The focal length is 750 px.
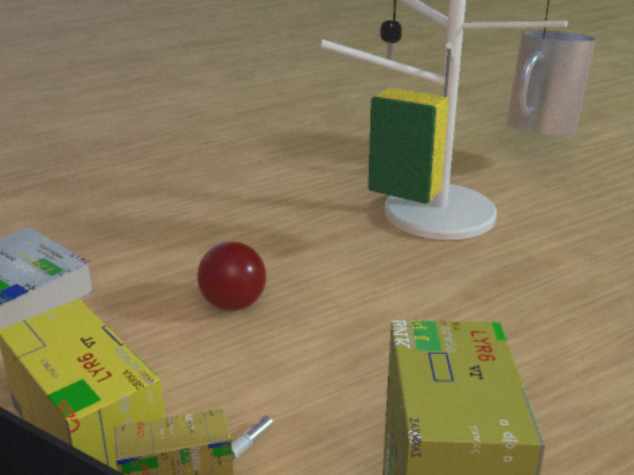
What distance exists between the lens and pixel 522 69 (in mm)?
942

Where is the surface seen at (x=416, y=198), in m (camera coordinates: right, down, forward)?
(0.100, -0.040, 0.774)

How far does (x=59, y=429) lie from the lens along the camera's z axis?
1.658 ft

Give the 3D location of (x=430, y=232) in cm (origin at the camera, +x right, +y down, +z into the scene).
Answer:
(12.3, -0.7, 84.7)

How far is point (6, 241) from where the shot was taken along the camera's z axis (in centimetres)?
77.1

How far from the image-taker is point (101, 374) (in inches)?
20.61

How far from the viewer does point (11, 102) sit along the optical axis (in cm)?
127.3

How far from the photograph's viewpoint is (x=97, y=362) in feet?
1.755

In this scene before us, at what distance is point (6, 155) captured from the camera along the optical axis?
41.95 inches

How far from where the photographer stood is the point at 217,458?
1.536 ft

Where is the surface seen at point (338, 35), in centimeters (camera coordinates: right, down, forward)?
(4.7, -44.5, 165.2)

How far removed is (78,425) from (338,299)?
12.65 inches

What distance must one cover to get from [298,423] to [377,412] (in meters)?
0.064

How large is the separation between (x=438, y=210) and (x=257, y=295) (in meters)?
0.277

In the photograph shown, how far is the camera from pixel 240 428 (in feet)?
1.937
